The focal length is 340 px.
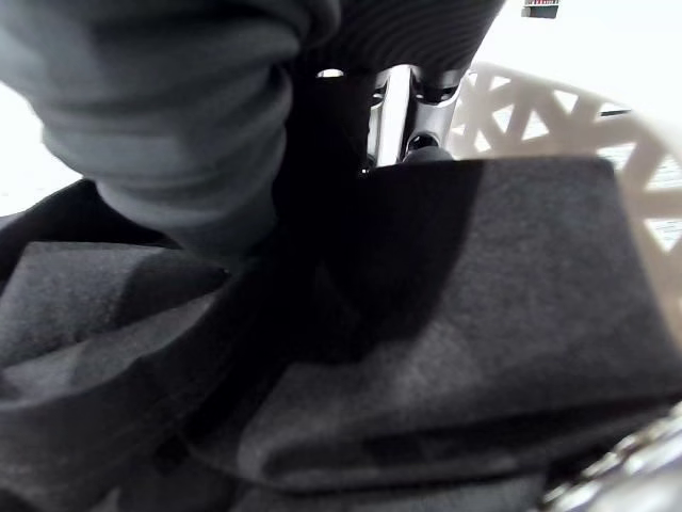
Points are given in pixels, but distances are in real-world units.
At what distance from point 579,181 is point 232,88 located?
0.211 feet

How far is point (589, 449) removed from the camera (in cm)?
4.8

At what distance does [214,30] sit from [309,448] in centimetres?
5.9

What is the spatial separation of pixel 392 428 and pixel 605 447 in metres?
0.03

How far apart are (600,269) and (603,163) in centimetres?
2.3

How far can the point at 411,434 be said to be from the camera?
52 millimetres

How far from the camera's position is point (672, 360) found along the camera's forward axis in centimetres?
4.8

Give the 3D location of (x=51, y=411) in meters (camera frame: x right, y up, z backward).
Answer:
(-0.036, -0.018, -0.044)

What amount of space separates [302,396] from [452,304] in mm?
32

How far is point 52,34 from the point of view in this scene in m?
0.03

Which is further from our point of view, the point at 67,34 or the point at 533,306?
the point at 533,306

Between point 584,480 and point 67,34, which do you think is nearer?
point 67,34

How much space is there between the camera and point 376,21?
6.6cm

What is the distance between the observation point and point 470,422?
52 mm

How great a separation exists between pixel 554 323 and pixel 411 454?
1.34 inches

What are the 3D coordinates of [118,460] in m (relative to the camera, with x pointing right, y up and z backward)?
(-0.034, -0.032, -0.056)

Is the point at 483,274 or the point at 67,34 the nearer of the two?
the point at 67,34

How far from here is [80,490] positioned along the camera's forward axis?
60 mm

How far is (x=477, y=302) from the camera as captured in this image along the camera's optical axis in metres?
0.06

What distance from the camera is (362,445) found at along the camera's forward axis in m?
0.05

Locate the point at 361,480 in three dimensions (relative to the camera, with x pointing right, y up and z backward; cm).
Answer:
(0.6, -3.4, -5.4)
